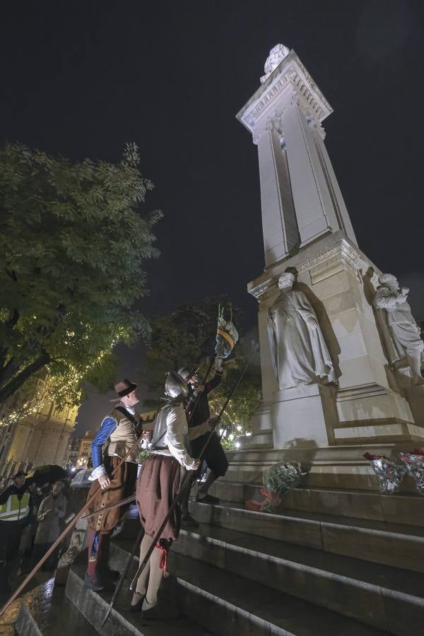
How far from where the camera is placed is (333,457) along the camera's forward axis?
16.1 ft

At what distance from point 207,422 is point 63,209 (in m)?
6.50

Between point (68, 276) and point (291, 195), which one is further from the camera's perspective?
point (291, 195)

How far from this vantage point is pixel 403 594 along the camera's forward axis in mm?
2262

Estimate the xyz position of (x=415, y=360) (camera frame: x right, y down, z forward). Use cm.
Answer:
(450, 93, 640)

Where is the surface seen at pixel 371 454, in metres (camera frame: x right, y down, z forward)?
(2.41, 2.06, 4.37)

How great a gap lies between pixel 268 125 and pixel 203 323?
12752mm

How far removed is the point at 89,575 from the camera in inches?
137

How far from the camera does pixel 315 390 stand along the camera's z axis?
19.7ft

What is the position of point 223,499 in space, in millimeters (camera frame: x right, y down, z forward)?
(214, 3337, 5305)

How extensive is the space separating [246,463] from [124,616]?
3561 mm

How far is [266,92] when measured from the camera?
1363 cm

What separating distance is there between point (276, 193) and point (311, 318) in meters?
6.49

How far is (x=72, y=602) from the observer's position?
3.63 m

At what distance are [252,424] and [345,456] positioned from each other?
8.98 ft

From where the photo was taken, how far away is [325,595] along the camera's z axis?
8.59 ft

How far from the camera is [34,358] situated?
827 cm

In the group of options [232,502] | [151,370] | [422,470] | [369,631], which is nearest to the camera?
[369,631]

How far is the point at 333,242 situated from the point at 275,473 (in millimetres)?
5603

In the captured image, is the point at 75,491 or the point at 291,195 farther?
the point at 291,195

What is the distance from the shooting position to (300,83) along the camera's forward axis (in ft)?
44.1

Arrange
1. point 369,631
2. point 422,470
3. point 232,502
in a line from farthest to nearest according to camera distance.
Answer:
point 232,502 → point 422,470 → point 369,631

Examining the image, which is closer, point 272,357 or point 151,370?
point 272,357
